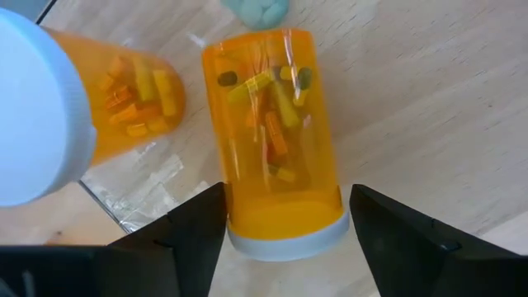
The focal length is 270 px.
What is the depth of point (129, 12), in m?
0.111
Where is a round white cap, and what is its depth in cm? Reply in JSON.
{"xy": [46, 128], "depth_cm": 5.6}
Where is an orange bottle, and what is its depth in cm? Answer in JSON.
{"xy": [289, 215], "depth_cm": 8.9}
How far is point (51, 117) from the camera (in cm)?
5.5
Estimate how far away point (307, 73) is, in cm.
9.3
